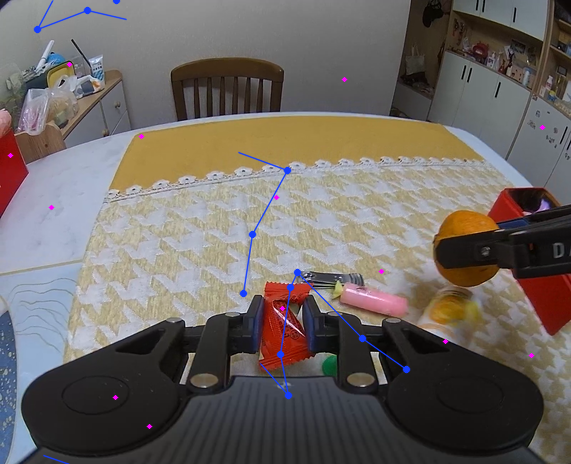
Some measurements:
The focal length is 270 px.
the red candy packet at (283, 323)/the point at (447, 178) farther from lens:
the point at (447, 178)
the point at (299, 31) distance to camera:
867mm
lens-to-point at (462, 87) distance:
1710mm
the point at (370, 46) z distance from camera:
972mm
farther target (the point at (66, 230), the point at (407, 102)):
the point at (407, 102)
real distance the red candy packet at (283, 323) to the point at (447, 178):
371mm
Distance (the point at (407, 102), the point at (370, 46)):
1918mm
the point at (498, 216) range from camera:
250mm
